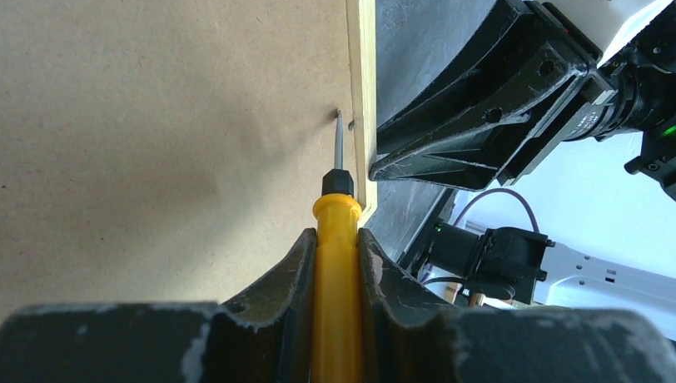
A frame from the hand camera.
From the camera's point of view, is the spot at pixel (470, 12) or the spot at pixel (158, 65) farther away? The spot at pixel (470, 12).
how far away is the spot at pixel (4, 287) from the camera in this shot 8.5 cm.
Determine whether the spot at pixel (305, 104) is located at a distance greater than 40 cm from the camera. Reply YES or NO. NO.
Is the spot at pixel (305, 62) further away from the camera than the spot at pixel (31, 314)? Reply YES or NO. YES.
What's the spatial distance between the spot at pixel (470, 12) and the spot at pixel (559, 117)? 22.5 cm.
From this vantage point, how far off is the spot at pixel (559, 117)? 19.6 cm.
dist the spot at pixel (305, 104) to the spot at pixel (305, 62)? 1.8 cm.
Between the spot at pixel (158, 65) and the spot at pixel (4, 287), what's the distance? 6.6 cm.
